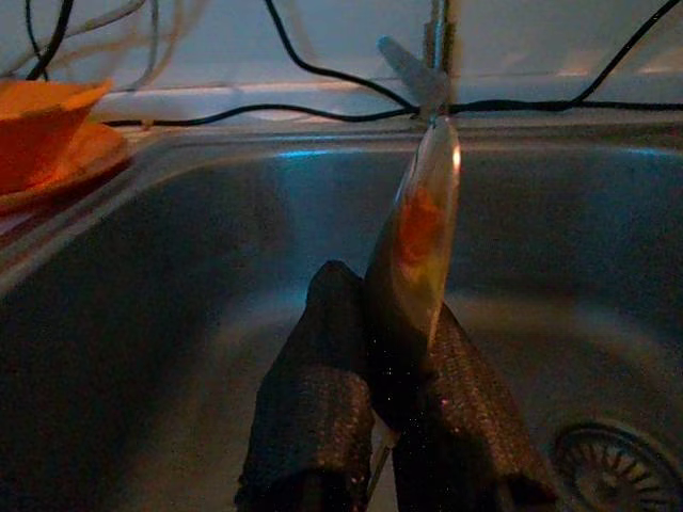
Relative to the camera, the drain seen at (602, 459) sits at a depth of 31 cm.
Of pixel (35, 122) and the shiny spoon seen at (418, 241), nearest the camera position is the shiny spoon seen at (418, 241).
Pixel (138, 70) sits 42 cm from the camera.
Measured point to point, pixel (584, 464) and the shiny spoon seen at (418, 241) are 34 cm apart.
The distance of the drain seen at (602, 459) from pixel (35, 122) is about 44 cm.
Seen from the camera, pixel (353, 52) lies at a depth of 39 cm.
